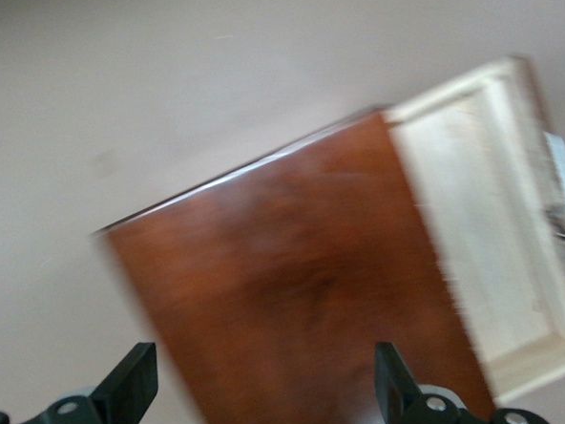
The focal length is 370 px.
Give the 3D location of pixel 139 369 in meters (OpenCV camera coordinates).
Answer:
(-0.052, 0.057, 0.135)

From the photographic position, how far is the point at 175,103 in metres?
0.486

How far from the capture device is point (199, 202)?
0.980 ft

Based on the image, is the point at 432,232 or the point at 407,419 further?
the point at 432,232

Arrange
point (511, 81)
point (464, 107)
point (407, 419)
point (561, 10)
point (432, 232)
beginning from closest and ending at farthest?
point (407, 419), point (432, 232), point (511, 81), point (464, 107), point (561, 10)

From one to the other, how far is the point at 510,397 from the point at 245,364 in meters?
0.284

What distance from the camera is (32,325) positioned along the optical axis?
1.768 ft

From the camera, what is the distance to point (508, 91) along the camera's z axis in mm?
351

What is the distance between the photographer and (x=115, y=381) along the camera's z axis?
0.394 feet

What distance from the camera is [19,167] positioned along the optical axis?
0.499m

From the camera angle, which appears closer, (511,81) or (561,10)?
(511,81)

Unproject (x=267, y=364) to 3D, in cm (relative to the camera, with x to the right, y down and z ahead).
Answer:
(-1.3, 13.3, 32.3)

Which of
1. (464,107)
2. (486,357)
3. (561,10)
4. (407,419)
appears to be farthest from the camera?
(561,10)

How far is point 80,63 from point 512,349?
0.638 m

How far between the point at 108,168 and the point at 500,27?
1.805 ft

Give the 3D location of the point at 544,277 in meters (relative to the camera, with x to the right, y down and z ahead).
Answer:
(0.291, 0.073, 0.402)

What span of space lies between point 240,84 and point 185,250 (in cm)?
26.7

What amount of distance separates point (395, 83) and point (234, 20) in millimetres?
224

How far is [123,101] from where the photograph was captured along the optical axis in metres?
0.485

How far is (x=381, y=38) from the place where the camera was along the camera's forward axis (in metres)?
0.473

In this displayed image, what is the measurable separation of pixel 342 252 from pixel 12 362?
1.776ft

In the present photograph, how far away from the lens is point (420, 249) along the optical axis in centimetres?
30.8

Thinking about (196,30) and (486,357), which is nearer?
(486,357)
